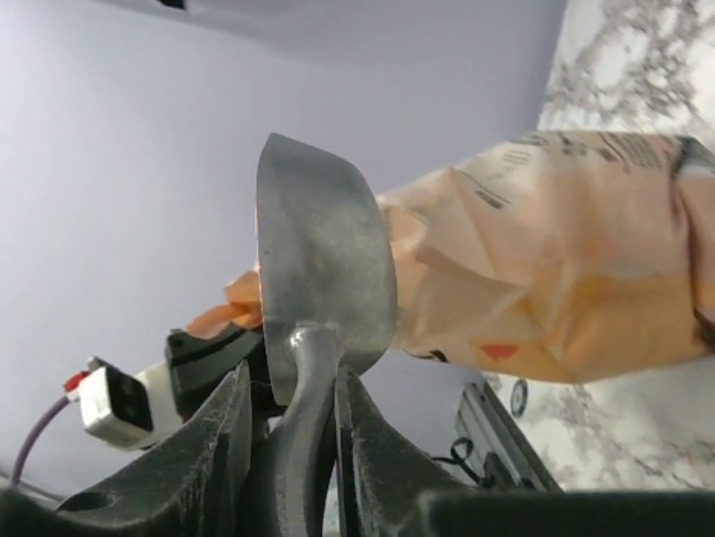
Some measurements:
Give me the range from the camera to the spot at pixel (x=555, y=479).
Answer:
48.7 cm
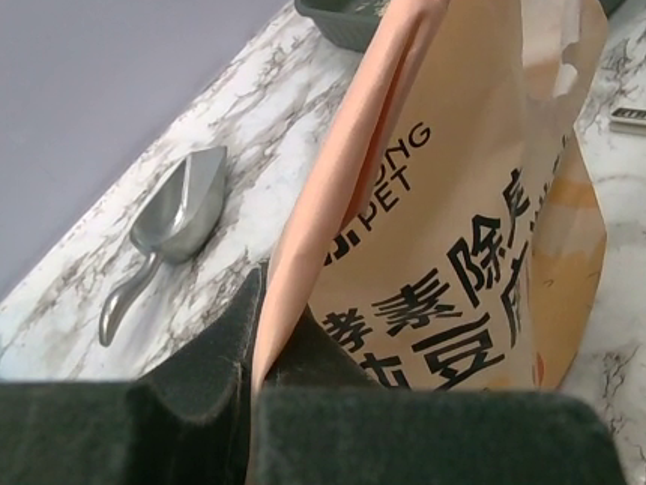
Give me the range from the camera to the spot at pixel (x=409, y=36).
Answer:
9.9 cm
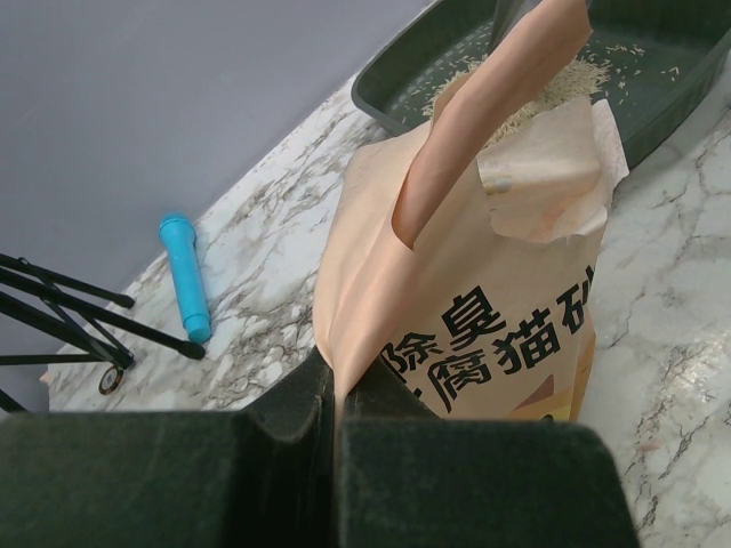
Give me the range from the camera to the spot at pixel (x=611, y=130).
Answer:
18.7 cm
